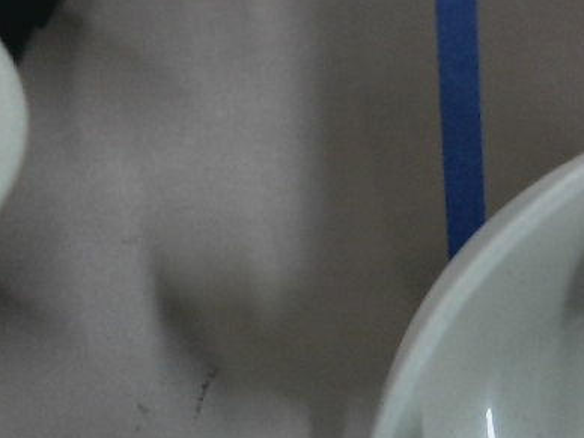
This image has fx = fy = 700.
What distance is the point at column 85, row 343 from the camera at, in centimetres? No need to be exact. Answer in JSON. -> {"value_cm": 19}
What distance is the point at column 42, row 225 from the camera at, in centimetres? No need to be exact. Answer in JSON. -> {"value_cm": 19}
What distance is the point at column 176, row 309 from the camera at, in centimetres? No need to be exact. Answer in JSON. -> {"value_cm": 19}
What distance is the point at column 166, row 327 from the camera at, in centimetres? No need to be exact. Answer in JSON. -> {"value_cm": 19}
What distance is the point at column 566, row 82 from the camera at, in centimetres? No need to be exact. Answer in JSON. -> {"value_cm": 17}
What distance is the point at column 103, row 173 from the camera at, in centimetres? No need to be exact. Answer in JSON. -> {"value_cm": 19}
